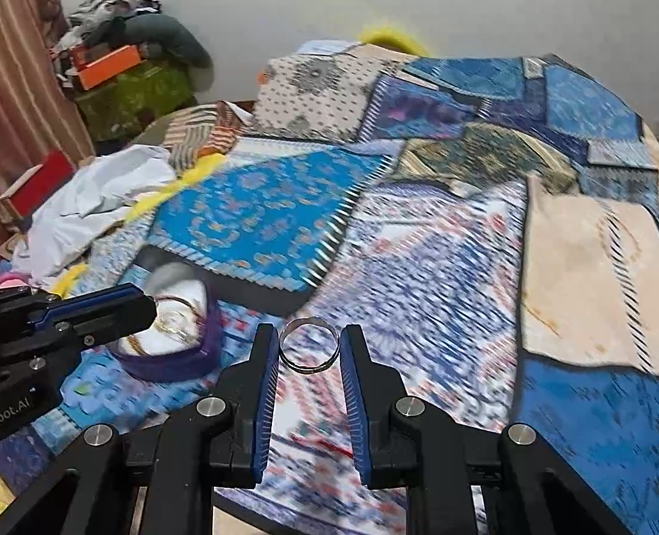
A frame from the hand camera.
Out of the spot at x=226, y=122 and the spot at x=76, y=312, which is closer in? Tell me briefly.
=> The spot at x=76, y=312 is the nearer one.
how far away is the spot at x=348, y=102 from the camera in this shot
Tell me briefly.
=> Roughly 23.9 in.
how far is it the spot at x=226, y=122 to the spot at x=68, y=434
Tell me briefly.
=> roughly 39.2 in
Compute the norm of the vector from the spot at x=306, y=0 to the spot at x=104, y=79. Tell me briefly.
=> Roughly 36.3 in in a straight line.
Is the spot at x=104, y=79 in front of the spot at x=473, y=381, as seen from the camera?
=> no
What's the distance to the spot at x=306, y=0 from the camera position? Tell me briefly.
=> Estimated at 47.8 in.
What's the range from the camera to the spot at x=68, y=434? Tell me briefly.
=> Somewhere near 8.3 in.
